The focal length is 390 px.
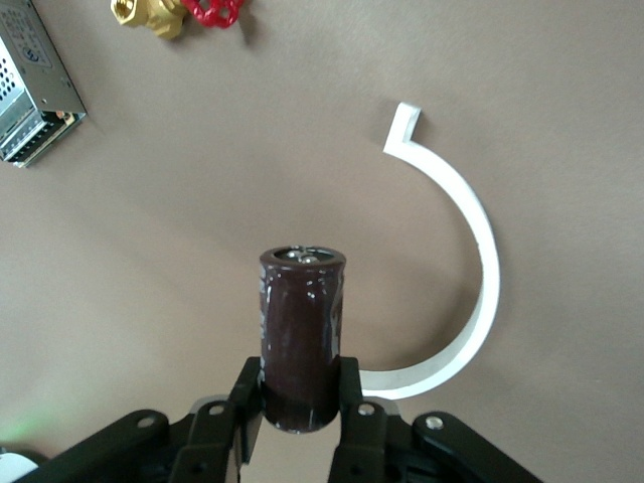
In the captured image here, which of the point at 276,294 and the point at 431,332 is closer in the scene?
the point at 276,294

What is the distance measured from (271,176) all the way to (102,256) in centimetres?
18.4

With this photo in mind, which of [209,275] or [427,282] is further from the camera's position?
[209,275]

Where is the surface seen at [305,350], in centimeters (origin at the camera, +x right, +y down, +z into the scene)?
(-0.6, 3.4, 12.6)

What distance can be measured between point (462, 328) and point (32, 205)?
14.96 inches

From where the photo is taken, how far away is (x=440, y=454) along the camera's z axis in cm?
9.9

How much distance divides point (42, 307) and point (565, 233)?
1.478 ft

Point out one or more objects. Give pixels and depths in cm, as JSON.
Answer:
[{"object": "capacitor", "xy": [302, 337], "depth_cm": 12.5}]

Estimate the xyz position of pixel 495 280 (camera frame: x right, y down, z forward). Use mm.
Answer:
(88, 18, 202)

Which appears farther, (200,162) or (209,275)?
(209,275)

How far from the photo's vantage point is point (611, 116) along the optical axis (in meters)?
0.187

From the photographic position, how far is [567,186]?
0.656 ft

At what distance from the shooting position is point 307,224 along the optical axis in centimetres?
25.8

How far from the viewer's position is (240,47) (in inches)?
9.65

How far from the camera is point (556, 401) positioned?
228 mm

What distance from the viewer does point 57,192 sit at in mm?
337

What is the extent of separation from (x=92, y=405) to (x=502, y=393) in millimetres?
386

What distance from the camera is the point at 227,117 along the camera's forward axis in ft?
0.853
